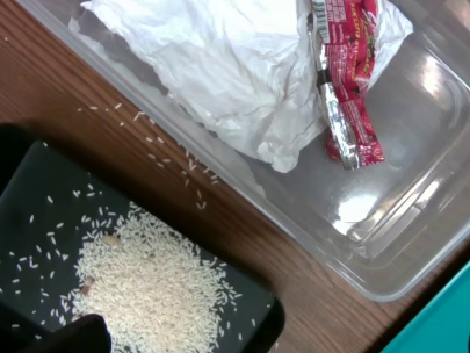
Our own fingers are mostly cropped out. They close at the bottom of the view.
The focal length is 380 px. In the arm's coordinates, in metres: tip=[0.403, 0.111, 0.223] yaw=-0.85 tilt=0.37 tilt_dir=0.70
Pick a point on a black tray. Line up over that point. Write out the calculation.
Black tray: pixel (17, 172)
Spot straight below the gripper: (288, 220)
Gap right in the picture ≈ -0.230 m
Gap up in the picture ≈ 0.038 m
Picture right, in the arm's axes = (cos(yaw), sin(yaw)) = (cos(-0.85), sin(-0.85)) = (0.660, -0.751)
Picture up, in the arm's axes = (-sin(yaw), cos(yaw)) = (0.751, 0.660)
Move = gap right * picture right + gap up * picture up = -0.230 * (0.660, -0.751) + 0.038 * (0.751, 0.660) = (-0.123, 0.198) m
New position = tip + move = (0.403, 0.111) + (-0.123, 0.198) = (0.280, 0.309) m
Length of the move = sqrt((-0.123)^2 + 0.198^2) = 0.233 m
Lined up already (within 0.02 m)? 0.233 >= 0.02, so no
